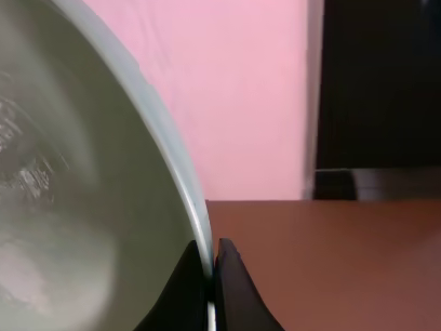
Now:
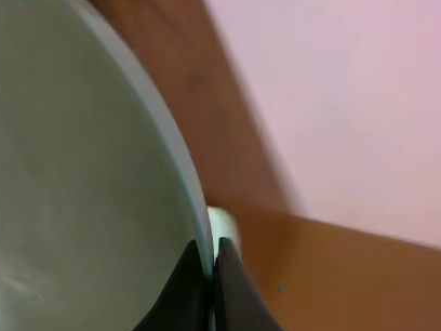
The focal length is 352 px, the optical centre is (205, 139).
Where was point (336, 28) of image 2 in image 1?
[161, 37]
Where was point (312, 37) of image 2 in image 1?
[143, 45]
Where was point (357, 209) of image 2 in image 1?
[214, 183]
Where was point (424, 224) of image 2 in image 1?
[264, 184]
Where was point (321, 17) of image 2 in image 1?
[146, 29]
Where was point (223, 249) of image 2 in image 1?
on the gripper
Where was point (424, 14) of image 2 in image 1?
[223, 23]
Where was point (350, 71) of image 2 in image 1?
[181, 71]
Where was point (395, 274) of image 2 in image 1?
[250, 229]
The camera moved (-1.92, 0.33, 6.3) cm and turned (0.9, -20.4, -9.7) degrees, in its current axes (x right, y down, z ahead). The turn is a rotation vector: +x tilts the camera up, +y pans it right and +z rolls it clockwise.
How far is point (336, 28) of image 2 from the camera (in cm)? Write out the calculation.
In image 1: (161, 37)
Lens distortion: small
Corrected for the turn = (161, 37) rotated by (-0.9, 20.4, 9.7) degrees = (305, 45)
Parallax in x = 305 − 336 = -31 px
Pixels from centre = 305 − 205 = 100 px
Depth = (focal length × move right − pixels from centre × move ahead) ÷ parallax = (352 × (-1.92) − 100 × 6.3) ÷ (-31) = (-675.84 − 630) ÷ (-31) = -1305.84 ÷ (-31) = 42.1 cm
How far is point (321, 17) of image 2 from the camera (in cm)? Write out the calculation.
In image 1: (146, 29)
Lens distortion: small
Corrected for the turn = (146, 29) rotated by (-0.9, 20.4, 9.7) degrees = (291, 36)
Parallax in x = 291 − 321 = -30 px
Pixels from centre = 291 − 205 = 86 px
Depth = (focal length × move right − pixels from centre × move ahead) ÷ parallax = (352 × (-1.92) − 86 × 6.3) ÷ (-30) = (-675.84 − 541.8) ÷ (-30) = -1217.64 ÷ (-30) = 40.6 cm
